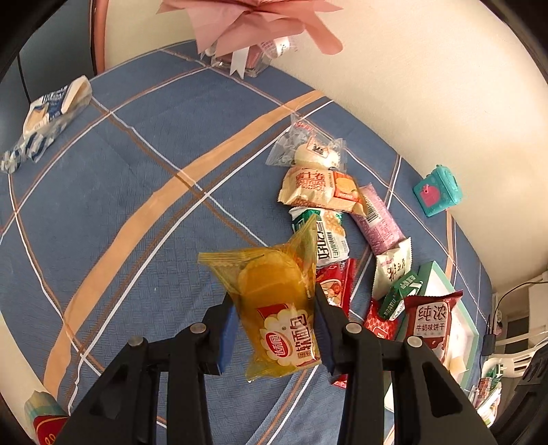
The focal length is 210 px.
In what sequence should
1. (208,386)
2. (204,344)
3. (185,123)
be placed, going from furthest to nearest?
1. (185,123)
2. (208,386)
3. (204,344)

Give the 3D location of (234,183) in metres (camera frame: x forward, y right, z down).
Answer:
(0.232, -0.044, -0.058)

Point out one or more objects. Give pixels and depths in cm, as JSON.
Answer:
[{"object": "blue plaid cloth", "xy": [137, 192], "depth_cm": 19.0}, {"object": "yellow bun pack", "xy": [277, 308], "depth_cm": 9.9}]

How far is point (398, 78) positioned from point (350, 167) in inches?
10.85

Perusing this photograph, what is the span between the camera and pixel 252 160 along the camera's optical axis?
253 millimetres

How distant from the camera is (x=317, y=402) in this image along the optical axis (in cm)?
16.9

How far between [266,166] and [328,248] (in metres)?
0.127

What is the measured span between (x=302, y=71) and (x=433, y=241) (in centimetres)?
47.6

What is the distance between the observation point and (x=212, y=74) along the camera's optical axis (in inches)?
12.10

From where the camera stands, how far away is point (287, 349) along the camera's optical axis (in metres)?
0.101

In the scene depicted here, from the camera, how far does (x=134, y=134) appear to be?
21.3 cm

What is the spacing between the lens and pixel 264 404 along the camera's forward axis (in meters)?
0.156

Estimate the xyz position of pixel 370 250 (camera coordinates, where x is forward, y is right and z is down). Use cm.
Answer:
(26.1, 13.1, 2.1)

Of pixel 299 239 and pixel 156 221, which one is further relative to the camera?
pixel 156 221

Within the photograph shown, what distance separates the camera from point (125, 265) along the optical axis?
163mm

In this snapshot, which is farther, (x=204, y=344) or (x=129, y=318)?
(x=129, y=318)

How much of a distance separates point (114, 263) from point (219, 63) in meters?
0.423

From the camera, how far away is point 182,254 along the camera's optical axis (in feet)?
0.612
